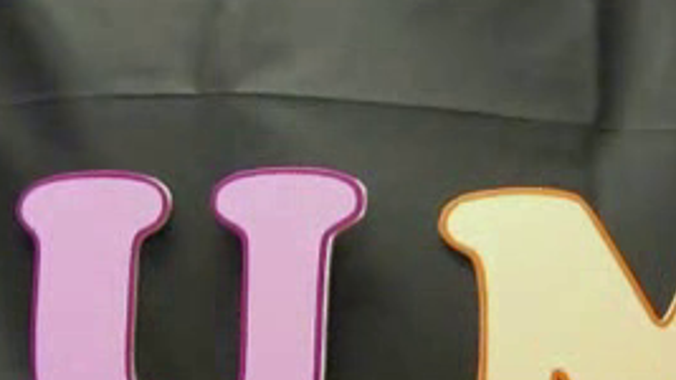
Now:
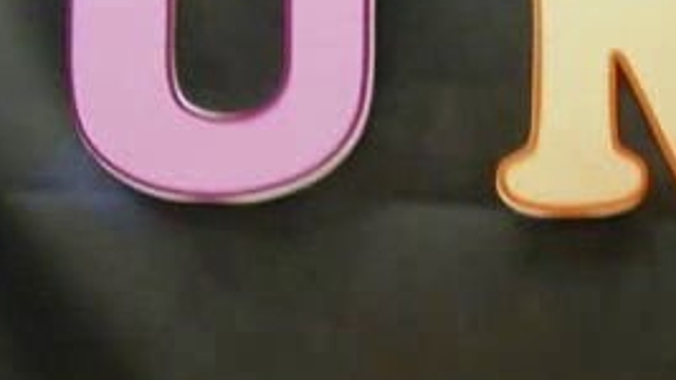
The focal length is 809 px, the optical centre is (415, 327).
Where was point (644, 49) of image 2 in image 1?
[585, 365]
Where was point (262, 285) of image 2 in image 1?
out of view
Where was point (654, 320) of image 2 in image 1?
out of view
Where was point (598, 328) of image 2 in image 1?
out of view
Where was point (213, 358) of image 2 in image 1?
out of view
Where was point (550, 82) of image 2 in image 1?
out of view
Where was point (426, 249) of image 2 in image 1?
out of view
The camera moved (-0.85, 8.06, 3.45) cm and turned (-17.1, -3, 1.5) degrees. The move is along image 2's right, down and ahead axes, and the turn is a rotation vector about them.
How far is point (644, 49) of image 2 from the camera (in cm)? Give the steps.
Same point in image 1: (585, 365)
Lens distortion: too large to triangulate
Estimated depth: about 56.8 cm
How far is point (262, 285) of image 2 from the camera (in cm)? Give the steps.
Same point in image 1: out of view, so can't triangulate
Estimated depth: about 64.3 cm
